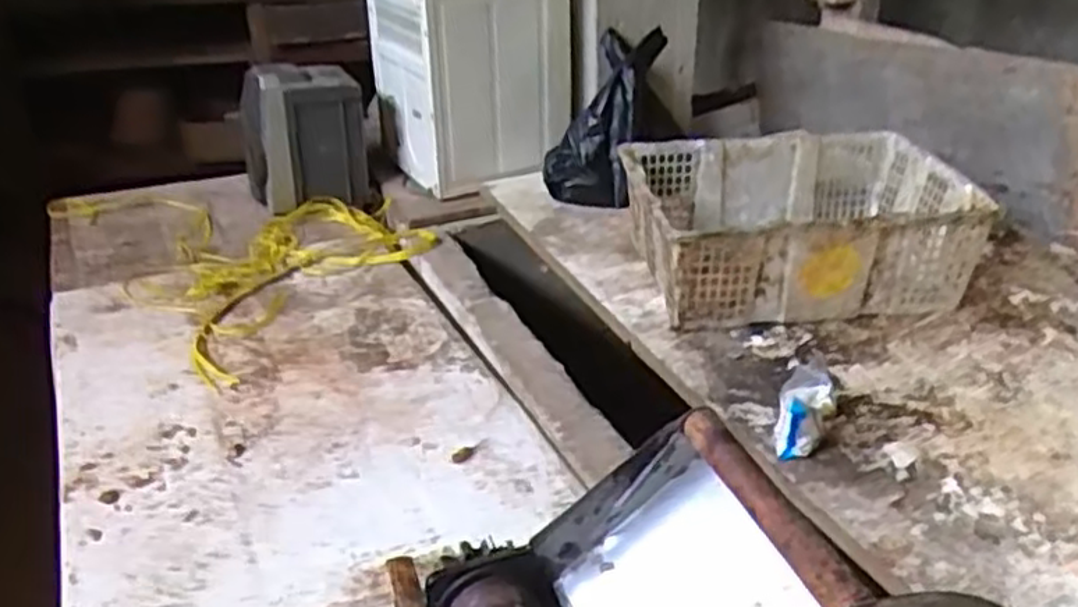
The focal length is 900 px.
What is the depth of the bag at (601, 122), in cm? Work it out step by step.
Endpoints: (659, 26), (582, 205)
Actual size ≈ 35.6 cm
Apparent size = √((659 − 582)² + (205 − 26)²) = 195 px
Distance from the camera = focal length × actual size ÷ apparent size = 900 × 35.6 ÷ 195 = 164.3 cm
